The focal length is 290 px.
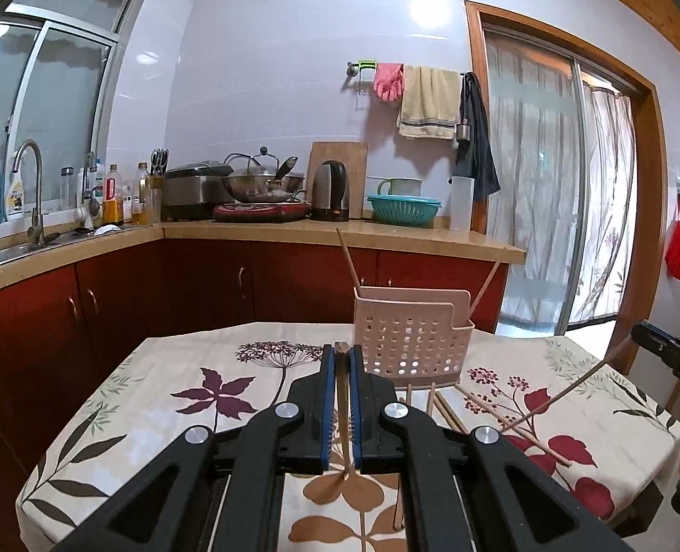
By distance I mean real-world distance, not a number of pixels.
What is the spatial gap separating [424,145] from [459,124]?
0.647 ft

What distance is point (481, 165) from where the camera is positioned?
41.51 inches

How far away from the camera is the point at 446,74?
3.276 ft

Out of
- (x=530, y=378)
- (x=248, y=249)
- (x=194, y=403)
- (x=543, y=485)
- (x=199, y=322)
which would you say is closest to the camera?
(x=543, y=485)

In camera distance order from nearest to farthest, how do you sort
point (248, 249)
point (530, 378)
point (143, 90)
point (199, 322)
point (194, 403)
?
point (194, 403), point (530, 378), point (248, 249), point (199, 322), point (143, 90)

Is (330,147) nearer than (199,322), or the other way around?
(199,322)

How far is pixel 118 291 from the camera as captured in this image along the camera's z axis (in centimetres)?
67.1

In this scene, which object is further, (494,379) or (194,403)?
(494,379)

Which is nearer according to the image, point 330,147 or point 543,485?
point 543,485

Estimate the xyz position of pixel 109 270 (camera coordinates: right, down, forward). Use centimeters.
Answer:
(-65.6, -2.0, 63.0)

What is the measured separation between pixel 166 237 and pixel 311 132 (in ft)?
2.66

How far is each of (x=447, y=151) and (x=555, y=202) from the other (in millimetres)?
761

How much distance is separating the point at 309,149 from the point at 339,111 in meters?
0.24

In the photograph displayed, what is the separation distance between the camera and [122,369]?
1.262ft

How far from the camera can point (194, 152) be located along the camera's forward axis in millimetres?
1360

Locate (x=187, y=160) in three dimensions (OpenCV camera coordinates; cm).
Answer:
(-85.7, -65.3, 137.7)

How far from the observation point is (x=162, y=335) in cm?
88.4

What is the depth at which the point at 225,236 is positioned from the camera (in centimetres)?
81.5

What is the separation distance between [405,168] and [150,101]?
1473 mm

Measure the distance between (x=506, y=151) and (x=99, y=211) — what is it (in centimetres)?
201.0

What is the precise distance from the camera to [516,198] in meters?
1.33

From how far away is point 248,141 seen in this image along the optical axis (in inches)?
51.25

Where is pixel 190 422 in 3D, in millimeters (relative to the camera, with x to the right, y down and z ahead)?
(-197, 191, 308)
